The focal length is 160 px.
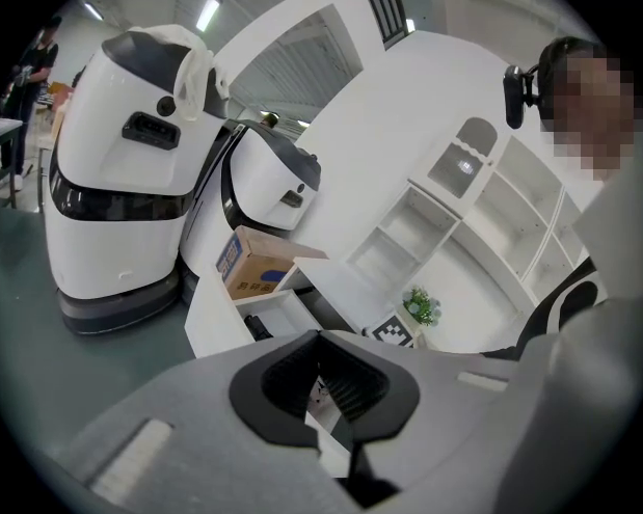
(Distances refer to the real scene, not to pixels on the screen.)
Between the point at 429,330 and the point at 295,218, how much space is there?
3.436ft

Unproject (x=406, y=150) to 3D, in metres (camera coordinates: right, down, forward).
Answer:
(0.575, -0.720, 0.857)

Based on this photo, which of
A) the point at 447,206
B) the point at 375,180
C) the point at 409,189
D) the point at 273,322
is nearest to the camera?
the point at 273,322

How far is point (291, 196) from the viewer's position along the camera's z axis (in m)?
0.775

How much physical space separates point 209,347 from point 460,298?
3.617 ft

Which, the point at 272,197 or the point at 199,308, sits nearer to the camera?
the point at 199,308

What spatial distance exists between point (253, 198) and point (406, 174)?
2.995ft

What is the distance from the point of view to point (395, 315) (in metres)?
0.249

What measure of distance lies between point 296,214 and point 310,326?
0.658 metres

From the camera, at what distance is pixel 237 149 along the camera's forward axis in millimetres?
598

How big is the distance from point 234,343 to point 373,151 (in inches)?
50.25

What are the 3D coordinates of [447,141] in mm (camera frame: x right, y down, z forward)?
(619, -565, 540)

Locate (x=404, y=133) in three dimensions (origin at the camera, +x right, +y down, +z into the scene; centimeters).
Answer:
(59.0, -87.3, 85.9)

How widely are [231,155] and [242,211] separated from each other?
292mm

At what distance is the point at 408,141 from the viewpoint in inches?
33.43

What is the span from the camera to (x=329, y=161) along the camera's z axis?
3.716ft

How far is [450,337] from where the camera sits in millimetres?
702

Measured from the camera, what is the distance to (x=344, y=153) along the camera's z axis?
1.074 m

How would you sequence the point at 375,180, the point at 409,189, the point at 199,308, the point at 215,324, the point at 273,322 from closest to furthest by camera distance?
the point at 215,324, the point at 199,308, the point at 273,322, the point at 409,189, the point at 375,180

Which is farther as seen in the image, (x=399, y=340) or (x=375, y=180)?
(x=375, y=180)

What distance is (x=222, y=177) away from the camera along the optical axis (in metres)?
0.614

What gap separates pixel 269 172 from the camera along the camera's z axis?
0.616 m

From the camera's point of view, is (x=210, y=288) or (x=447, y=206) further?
(x=447, y=206)
